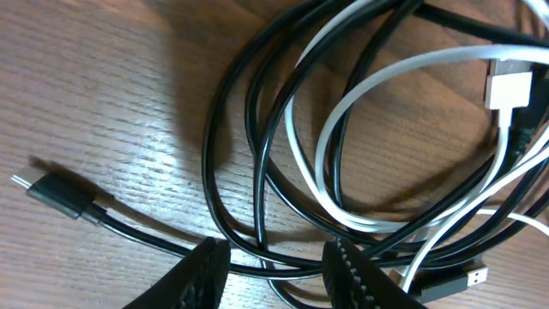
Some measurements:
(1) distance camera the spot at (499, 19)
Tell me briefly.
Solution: 10.9 cm.
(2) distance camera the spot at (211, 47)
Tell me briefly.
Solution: 9.8 cm.
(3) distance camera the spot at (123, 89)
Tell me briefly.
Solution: 9.9 cm.
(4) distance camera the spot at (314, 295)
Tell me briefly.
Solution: 15.0 cm.
